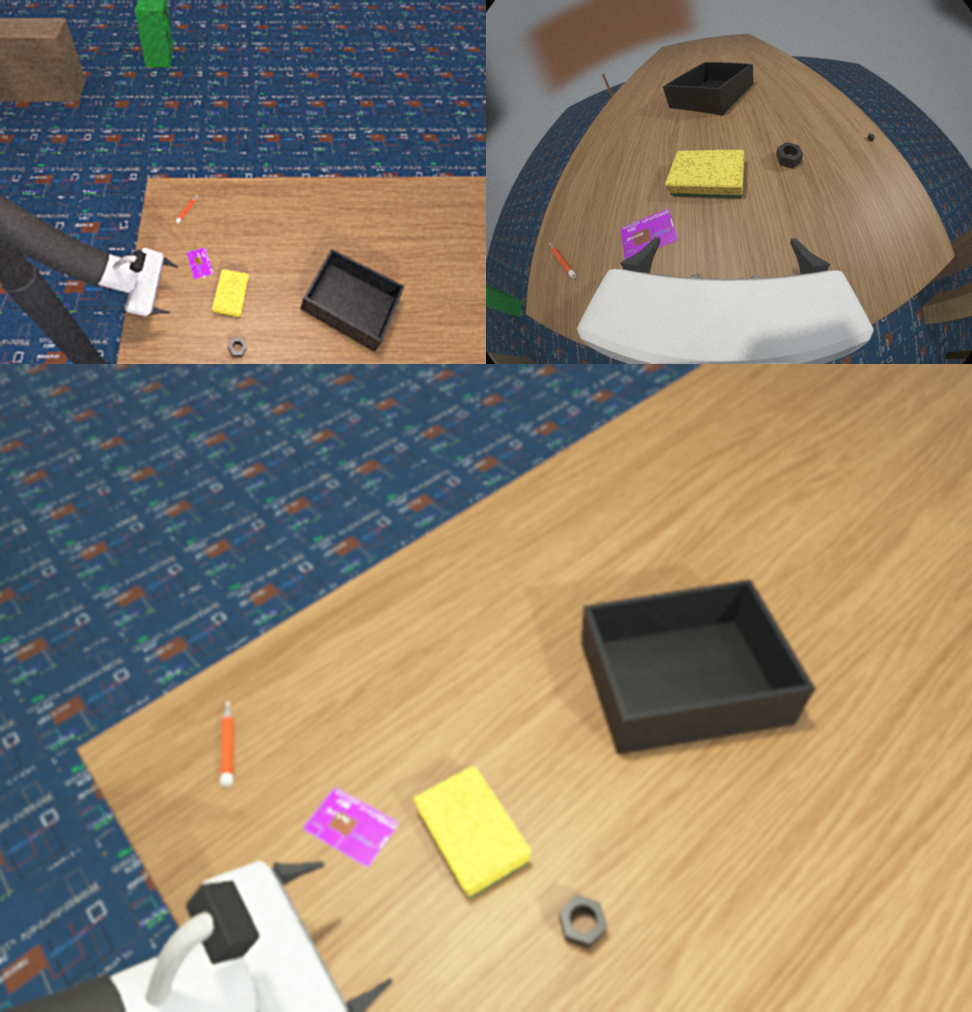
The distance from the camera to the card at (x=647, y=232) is 23.9 centimetres.
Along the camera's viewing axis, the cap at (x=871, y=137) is 30.9 centimetres out.
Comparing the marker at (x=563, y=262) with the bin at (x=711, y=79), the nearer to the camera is the marker.
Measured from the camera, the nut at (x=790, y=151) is 30.1 centimetres away.
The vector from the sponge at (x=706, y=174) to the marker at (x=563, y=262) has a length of 29.0 centimetres.
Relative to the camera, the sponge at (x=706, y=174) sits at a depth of 25.9 centimetres.
